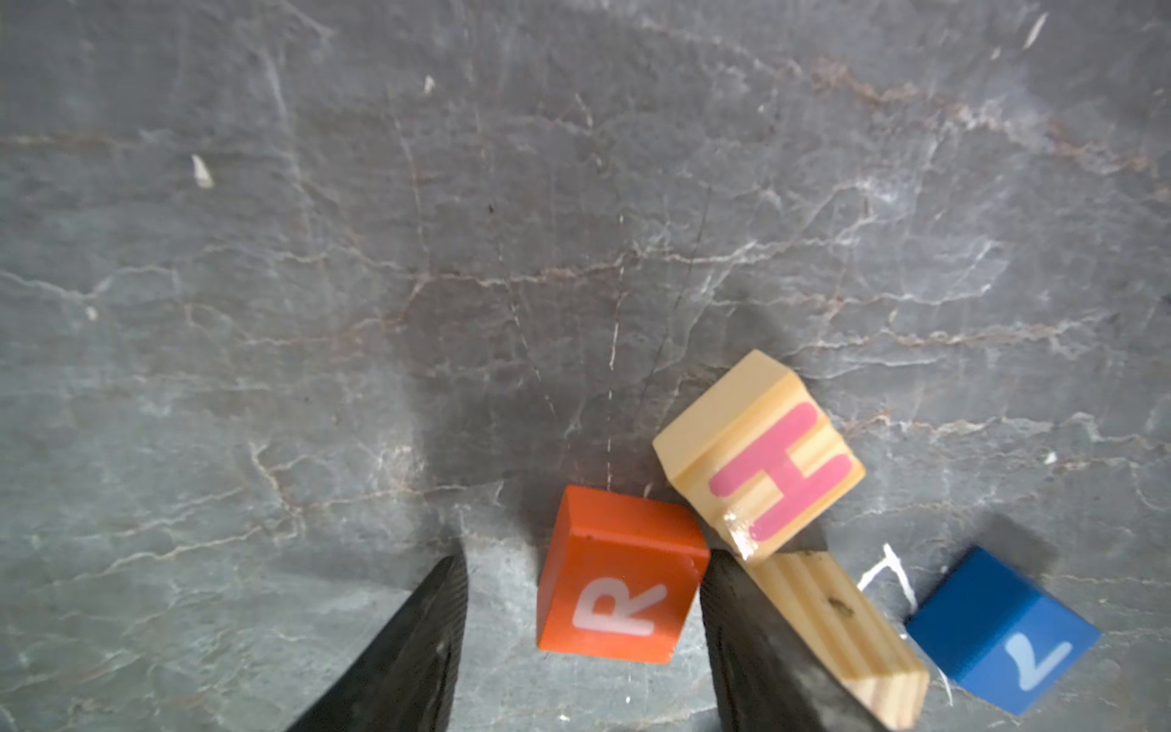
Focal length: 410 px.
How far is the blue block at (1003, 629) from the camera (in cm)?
9.6
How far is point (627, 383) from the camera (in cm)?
8.7
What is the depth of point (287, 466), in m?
0.085
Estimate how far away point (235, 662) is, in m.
0.096
